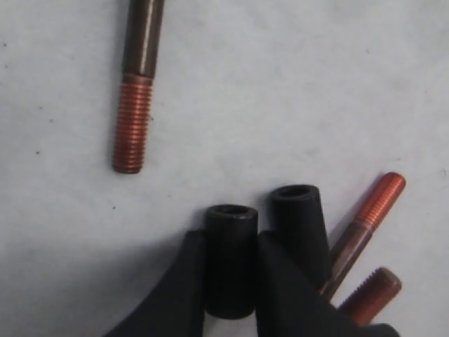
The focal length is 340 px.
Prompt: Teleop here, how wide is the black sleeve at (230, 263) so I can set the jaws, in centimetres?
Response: 1.4

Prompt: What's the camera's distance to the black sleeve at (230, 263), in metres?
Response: 0.105

